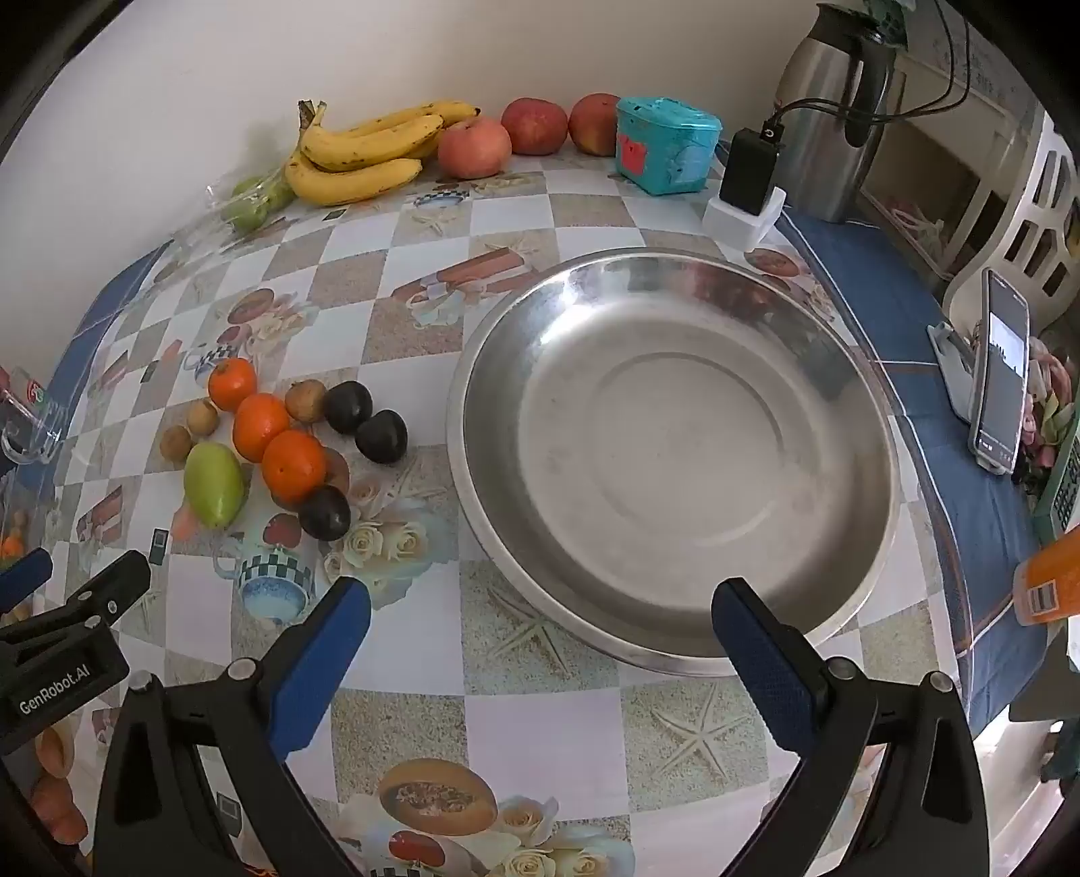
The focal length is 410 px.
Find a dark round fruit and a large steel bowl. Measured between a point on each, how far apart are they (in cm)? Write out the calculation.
Dark round fruit: at (380, 436), depth: about 19.2 cm
Large steel bowl: at (658, 428), depth: about 21.0 cm
Difference in the image plane: about 14.0 cm
Depth difference = 21.0 - 19.2 = 1.8 cm
Straight-line distance = sqrt(difference in the image plane^2 + depth difference^2) = sqrt(14.0^2 + 1.8^2) = 14.1 cm
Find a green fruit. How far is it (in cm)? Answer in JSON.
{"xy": [211, 470], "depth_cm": 17.4}
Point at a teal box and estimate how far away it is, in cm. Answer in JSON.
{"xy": [665, 141], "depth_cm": 26.0}
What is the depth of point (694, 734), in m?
0.144
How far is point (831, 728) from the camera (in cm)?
4.7
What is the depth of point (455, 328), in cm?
24.4
